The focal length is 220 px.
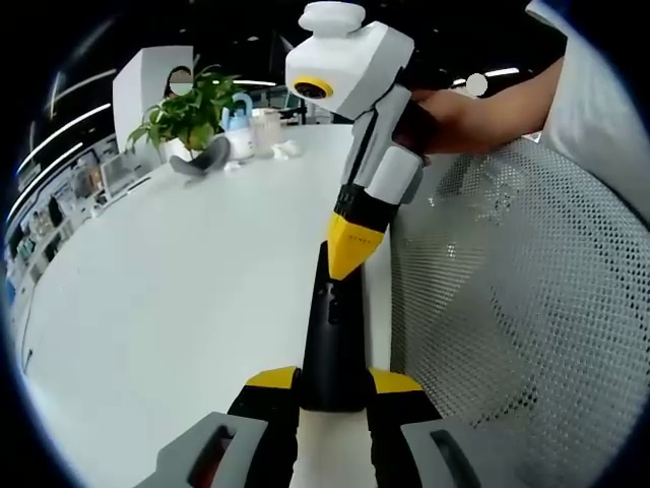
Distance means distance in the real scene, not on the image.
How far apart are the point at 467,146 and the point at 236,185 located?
1.274 ft

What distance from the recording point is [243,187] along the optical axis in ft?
1.180

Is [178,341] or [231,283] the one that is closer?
[178,341]

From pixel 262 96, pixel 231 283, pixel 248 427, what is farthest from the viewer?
pixel 262 96

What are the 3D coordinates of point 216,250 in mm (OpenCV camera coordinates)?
(-137, -12, 218)

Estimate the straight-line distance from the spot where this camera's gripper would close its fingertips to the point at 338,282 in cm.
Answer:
4.8

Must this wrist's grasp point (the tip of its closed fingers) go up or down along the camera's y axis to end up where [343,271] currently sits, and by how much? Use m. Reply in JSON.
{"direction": "up", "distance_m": 0.043}

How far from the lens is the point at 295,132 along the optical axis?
36.05 inches

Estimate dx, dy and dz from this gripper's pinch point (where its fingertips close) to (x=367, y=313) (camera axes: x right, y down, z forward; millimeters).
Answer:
(26, -11, 35)

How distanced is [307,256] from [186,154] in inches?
22.43

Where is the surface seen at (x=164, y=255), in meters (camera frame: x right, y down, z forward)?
(-0.224, -0.007, 0.213)

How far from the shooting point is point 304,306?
0.165 meters

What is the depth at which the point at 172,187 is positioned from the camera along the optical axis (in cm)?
42.3

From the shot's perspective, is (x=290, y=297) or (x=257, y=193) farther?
(x=257, y=193)

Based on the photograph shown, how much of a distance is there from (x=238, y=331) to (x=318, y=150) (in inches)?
21.57

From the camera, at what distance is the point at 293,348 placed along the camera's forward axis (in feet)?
0.452

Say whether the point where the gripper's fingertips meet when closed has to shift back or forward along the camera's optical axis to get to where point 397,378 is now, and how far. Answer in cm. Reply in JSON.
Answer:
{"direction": "back", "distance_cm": 3.0}

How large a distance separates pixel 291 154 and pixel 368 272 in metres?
0.432

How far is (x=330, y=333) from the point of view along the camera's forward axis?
0.420ft

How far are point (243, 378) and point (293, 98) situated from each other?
1688 mm

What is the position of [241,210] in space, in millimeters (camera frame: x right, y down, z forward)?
(-140, -74, 288)

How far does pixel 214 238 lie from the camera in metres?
0.237

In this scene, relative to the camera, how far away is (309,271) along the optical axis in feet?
0.637

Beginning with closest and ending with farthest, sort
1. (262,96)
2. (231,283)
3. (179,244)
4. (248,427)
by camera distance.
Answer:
(248,427) < (231,283) < (179,244) < (262,96)

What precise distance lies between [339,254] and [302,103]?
1.635m

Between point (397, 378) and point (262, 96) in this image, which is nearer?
point (397, 378)

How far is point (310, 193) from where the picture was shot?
0.322m
